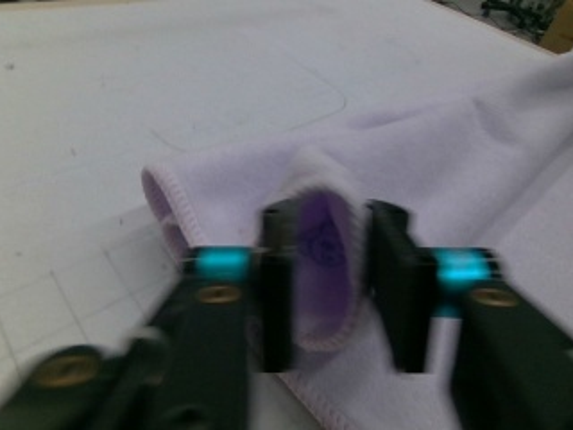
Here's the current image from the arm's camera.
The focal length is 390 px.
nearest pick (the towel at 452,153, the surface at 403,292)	surface at 403,292
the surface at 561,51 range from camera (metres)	2.33
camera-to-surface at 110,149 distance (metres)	0.20
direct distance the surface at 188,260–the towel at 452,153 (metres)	0.18
